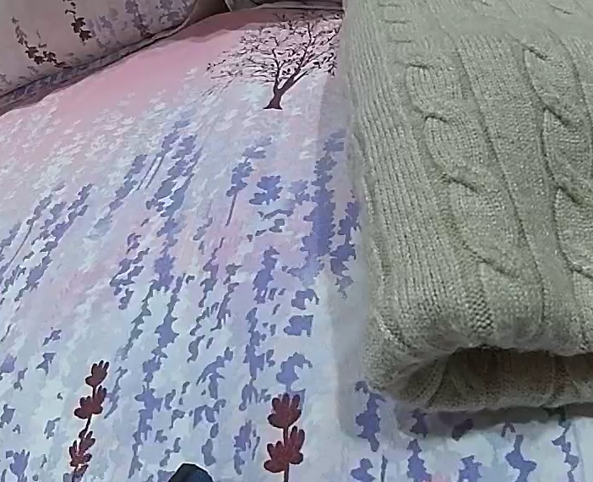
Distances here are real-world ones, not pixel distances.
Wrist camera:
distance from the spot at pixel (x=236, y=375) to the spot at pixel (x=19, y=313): 4.0 in
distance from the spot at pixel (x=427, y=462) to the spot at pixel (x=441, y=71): 3.6 in
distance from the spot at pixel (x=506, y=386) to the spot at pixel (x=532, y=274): 1.1 in
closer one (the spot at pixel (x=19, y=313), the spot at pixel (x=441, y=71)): The spot at pixel (x=441, y=71)
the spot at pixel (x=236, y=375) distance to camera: 5.3 in
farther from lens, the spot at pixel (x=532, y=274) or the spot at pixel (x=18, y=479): The spot at pixel (x=18, y=479)
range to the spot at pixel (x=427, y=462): 4.1 in
